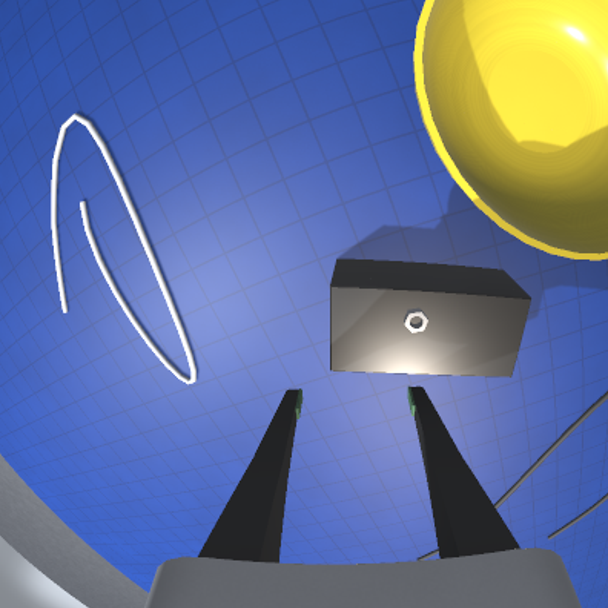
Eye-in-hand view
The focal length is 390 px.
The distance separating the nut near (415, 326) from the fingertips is 4.4 centimeters.
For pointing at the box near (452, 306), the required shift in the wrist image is up.
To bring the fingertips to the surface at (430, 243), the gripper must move 4.3 centimeters to the right, 6.3 centimeters up and 5.1 centimeters forward.
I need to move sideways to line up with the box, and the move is 4.5 centimeters to the right.
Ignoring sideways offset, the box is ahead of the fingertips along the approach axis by 0.5 centimeters.
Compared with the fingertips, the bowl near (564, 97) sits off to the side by 11.3 centimeters to the right.
